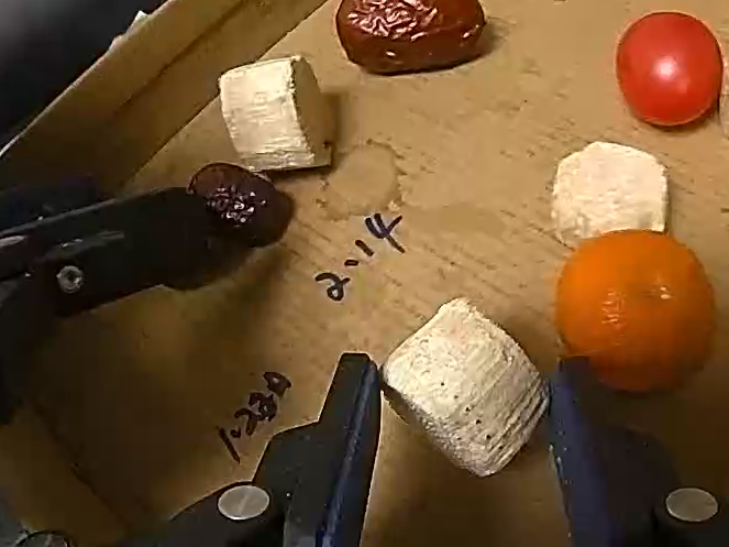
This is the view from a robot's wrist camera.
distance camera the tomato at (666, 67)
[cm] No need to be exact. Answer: 17 cm.
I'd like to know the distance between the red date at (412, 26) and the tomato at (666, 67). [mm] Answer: 74 mm.
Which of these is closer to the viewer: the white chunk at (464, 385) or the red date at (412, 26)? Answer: The white chunk.
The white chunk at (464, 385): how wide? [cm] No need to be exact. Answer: 3 cm.
